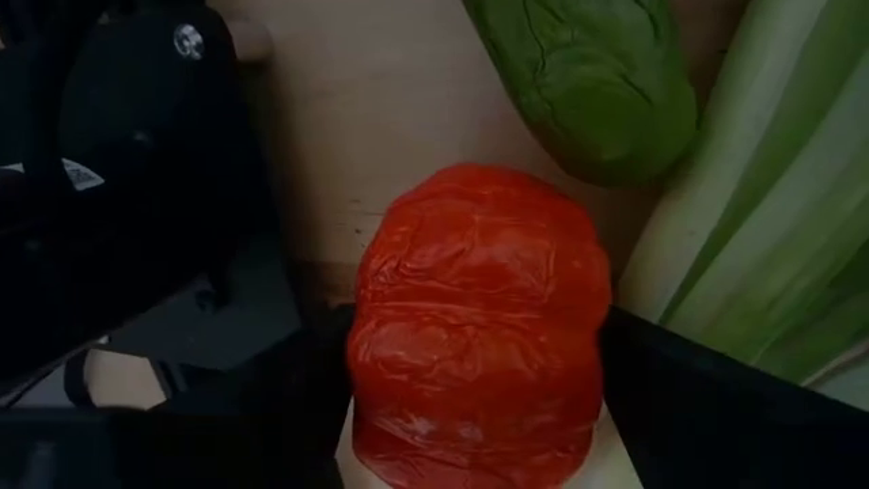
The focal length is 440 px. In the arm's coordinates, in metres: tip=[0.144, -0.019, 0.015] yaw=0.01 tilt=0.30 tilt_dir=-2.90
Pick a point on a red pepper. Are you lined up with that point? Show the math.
Red pepper: pixel (475, 345)
Going straight down, the gripper lands at: (478, 325)
Gap right in the picture ≈ 0.005 m
Gap up in the picture ≈ 0.013 m (measured parallel to the ground, though from here the point appears below the landing spot)
Picture right, in the arm's axes = (cos(yaw), sin(yaw)) = (cos(0.01), sin(0.01)) = (1.000, 0.010)
Picture up, in the arm's axes = (-sin(yaw), cos(yaw)) = (-0.010, 1.000)
Move = gap right · picture right + gap up · picture up = 0.005 · (1.000, 0.010) + 0.013 · (-0.010, 1.000) = (0.005, 0.013) m
Target = tip + move = (0.144, -0.019) + (0.005, 0.013) = (0.149, -0.006) m
Length of the move = √(0.005² + 0.013²) = 0.014 m
Lined up (within 0.02 m)? 0.014 < 0.02, so yes
